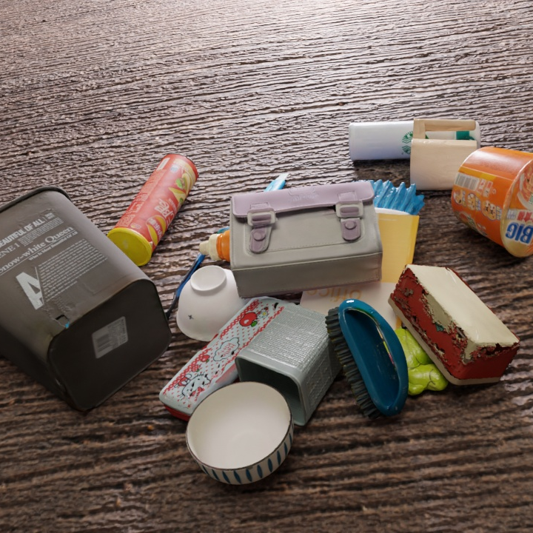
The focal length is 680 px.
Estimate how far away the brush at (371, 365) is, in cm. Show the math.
Edges: (346, 299), (395, 415)
True span across the view ≈ 14.4 cm
Apparent span = √((395 − 346)² + (415 − 299)²) = 126 px
Depth = focal length × true span / apparent span = 680 × 14.4 / 126 = 77.7 cm
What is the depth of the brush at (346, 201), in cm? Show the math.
Edges: (233, 214), (423, 198)
True span across the view ≈ 29.8 cm
Apparent span = √((423 − 233)² + (214 − 198)²) = 191 px
Depth = focal length × true span / apparent span = 680 × 29.8 / 191 = 106.1 cm
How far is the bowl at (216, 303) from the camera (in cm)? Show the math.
Edges: (232, 272), (178, 328)
True span across the view ≈ 10.7 cm
Apparent span = √((232 − 178)² + (328 − 272)²) = 78 px
Depth = focal length × true span / apparent span = 680 × 10.7 / 78 = 93.3 cm
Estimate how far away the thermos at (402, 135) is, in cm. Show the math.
Edges: (348, 141), (480, 136)
True span across the view ≈ 22.8 cm
Apparent span = √((480 − 348)² + (141 − 136)²) = 132 px
Depth = focal length × true span / apparent span = 680 × 22.8 / 132 = 117.5 cm
